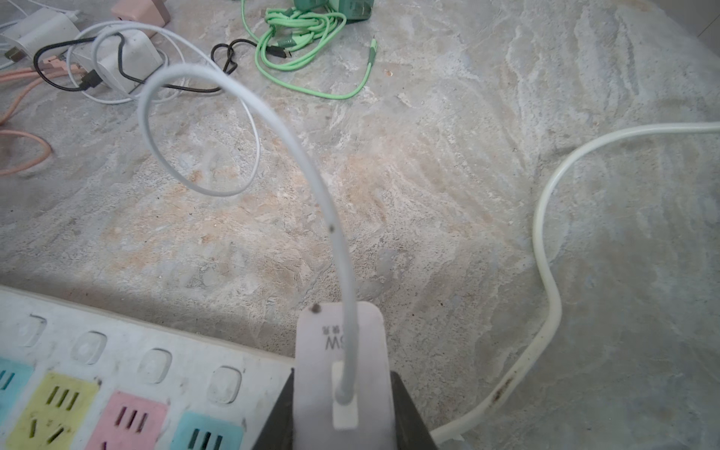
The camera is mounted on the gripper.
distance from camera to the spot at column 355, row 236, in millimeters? I'd say 198mm.
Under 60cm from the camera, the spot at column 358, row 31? Yes
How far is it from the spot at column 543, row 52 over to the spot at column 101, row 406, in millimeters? Somewhere around 464mm.
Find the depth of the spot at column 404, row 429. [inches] Depth: 2.6in.
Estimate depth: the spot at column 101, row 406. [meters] 0.132m, roughly.
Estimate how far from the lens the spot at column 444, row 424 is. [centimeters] Depth: 14.8cm.
